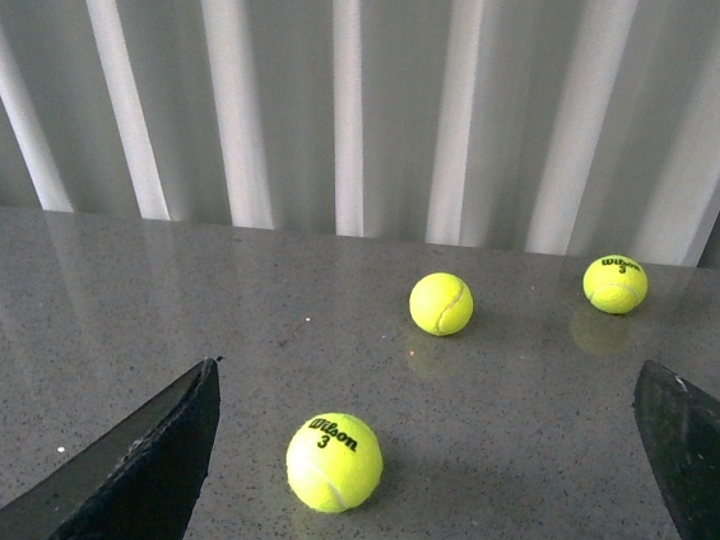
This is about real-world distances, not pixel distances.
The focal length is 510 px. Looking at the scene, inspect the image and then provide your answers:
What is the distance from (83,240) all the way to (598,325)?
2.239ft

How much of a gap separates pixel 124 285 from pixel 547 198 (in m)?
0.551

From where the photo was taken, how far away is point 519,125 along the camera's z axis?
646 millimetres

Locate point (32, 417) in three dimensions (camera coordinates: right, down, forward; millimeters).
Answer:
(-279, 126, 438)

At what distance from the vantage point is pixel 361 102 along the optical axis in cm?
63.5

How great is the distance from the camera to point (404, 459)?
0.407 m

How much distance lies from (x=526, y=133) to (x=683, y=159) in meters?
0.199

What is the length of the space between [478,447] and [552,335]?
0.628 ft

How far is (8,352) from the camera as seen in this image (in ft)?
1.678

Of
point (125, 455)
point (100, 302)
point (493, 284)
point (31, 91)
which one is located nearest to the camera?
point (125, 455)

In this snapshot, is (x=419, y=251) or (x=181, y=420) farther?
(x=419, y=251)

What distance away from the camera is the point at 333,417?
14.50 inches

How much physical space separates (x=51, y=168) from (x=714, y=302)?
37.03 inches

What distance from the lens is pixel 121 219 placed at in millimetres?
773

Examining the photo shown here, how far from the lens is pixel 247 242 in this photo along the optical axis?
72.2 centimetres

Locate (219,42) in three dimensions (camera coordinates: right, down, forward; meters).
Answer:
(-0.170, -0.277, 0.624)

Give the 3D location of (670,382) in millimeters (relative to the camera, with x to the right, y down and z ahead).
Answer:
(56, 20, 89)

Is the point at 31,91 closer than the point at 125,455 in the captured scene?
No

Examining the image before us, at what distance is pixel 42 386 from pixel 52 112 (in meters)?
0.446

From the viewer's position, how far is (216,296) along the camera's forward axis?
0.603 m

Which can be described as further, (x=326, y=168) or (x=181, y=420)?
(x=326, y=168)

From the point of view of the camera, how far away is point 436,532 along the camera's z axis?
1.155ft

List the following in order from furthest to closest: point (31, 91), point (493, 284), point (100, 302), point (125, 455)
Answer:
point (31, 91) → point (493, 284) → point (100, 302) → point (125, 455)
